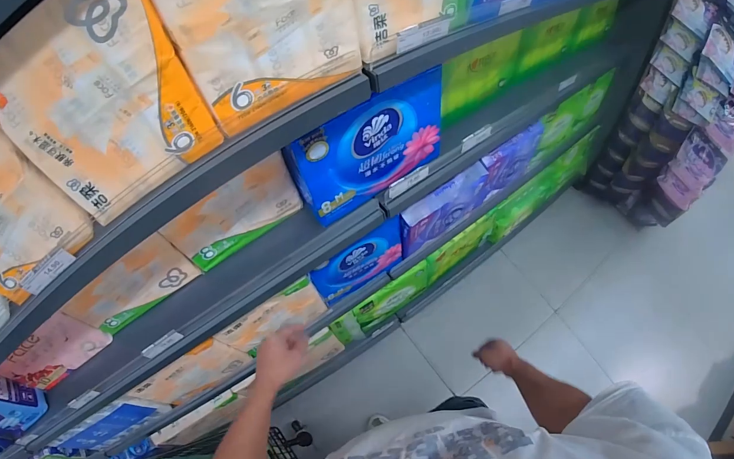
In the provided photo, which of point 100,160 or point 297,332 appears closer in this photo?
point 100,160

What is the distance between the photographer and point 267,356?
53.2 cm

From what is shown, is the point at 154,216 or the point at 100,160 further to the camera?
the point at 154,216

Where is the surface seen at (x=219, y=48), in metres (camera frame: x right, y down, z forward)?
(-0.153, -0.190, 0.323)

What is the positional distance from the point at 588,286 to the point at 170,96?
5.699 feet

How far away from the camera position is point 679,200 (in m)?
1.168

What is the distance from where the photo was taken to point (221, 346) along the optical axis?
2.645 ft

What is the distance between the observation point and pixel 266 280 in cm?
71.5

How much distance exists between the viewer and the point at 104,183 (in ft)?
1.106

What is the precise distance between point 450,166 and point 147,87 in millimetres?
661

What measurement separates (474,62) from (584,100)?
0.644 metres

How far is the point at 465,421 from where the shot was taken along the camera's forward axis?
0.385 metres

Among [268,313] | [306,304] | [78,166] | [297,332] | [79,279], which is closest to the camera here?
[78,166]

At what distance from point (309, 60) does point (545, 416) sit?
59.7cm

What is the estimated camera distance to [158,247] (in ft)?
1.966

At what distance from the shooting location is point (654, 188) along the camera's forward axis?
50.76 inches

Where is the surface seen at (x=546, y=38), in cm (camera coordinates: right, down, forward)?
(48.8, -51.8, 80.0)

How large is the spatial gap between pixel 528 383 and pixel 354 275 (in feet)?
1.842

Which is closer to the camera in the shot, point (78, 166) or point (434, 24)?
point (78, 166)

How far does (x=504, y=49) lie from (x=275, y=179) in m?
0.583

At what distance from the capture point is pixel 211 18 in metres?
0.291

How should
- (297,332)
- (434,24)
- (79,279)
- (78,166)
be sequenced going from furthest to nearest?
(297,332)
(434,24)
(79,279)
(78,166)

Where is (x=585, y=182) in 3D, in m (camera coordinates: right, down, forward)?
(1.147, -0.250, 1.651)
